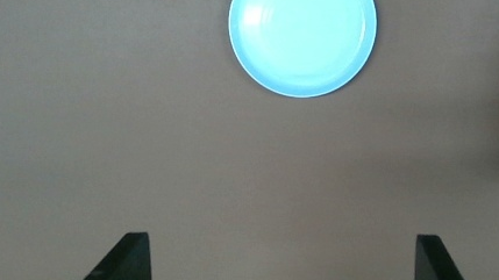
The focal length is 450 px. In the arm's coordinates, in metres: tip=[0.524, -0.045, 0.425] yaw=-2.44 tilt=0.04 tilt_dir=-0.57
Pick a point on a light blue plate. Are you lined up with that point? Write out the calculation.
Light blue plate: pixel (303, 14)
Going straight down, the gripper lands at: (307, 119)
Offset right in the image ≈ -0.002 m
Offset up in the image ≈ 0.137 m
Image right, in the arm's axes = (cos(yaw), sin(yaw)) = (cos(-2.44), sin(-2.44)) = (-0.764, -0.645)
Image up, in the arm's axes = (-sin(yaw), cos(yaw)) = (0.645, -0.764)
Move = offset right × image right + offset up × image up = -0.002 × (-0.764, -0.645) + 0.137 × (0.645, -0.764) = (0.090, -0.103) m
Target = tip + move = (0.524, -0.045) + (0.090, -0.103) = (0.614, -0.148) m
Distance to move = √(0.090² + (-0.103)²) = 0.137 m
Lined up (within 0.02 m)? 0.137 ≥ 0.02, so no
